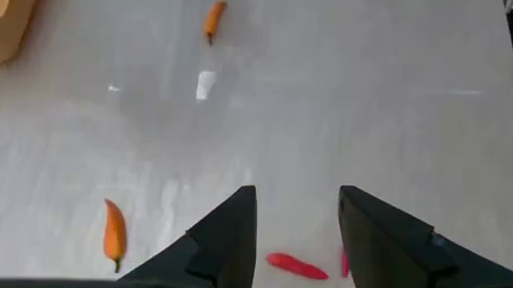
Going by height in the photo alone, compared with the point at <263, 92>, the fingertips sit lower.
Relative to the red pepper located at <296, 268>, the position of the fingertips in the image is higher.
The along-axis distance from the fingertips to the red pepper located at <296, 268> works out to 6.7 inches.
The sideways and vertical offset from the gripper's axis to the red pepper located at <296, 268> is 0.7 inches to the right and 6.2 inches down.
